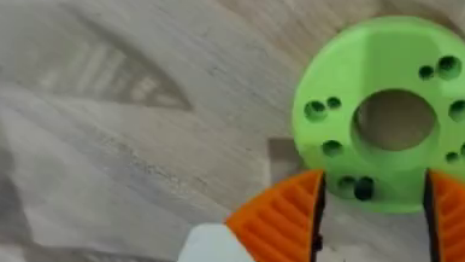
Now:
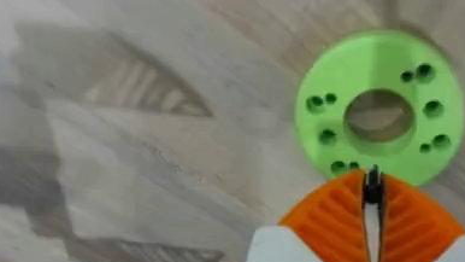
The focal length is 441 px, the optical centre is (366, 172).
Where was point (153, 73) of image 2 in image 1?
[120, 55]
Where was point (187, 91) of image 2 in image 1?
[161, 78]
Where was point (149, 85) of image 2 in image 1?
[116, 70]
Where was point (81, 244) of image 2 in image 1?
[43, 254]
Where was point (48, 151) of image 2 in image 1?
out of view
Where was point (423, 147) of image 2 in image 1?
[449, 157]
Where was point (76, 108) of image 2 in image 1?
[29, 96]
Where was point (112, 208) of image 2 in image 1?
[78, 214]
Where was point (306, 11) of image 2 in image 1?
out of view
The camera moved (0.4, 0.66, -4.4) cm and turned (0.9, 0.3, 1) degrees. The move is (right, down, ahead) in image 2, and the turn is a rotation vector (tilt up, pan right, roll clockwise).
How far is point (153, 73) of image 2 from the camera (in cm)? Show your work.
In image 1: (120, 55)
Lens distortion: small
Corrected for the turn = (120, 55) rotated by (-0.9, -0.3, -1) degrees = (116, 66)
Disparity in x = 116 - 153 = -37 px
Pixels from centre = 116 - 366 = -250 px
Depth = (focal length · move right - pixels from centre · move ahead) / disparity = (441 · 0.4 - (-250) · (-4.4)) / (-37) = (176.4 - 1100) / (-37) = -923.6 / (-37) = 25.0 cm
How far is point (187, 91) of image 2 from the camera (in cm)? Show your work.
In image 1: (161, 78)
Lens distortion: small
Corrected for the turn = (161, 78) rotated by (-0.9, -0.3, -1) degrees = (157, 89)
Disparity in x = 157 - 187 = -30 px
Pixels from centre = 157 - 366 = -209 px
Depth = (focal length · move right - pixels from centre · move ahead) / disparity = (441 · 0.4 - (-209) · (-4.4)) / (-30) = (176.4 - 919.6) / (-30) = -743.2 / (-30) = 24.8 cm
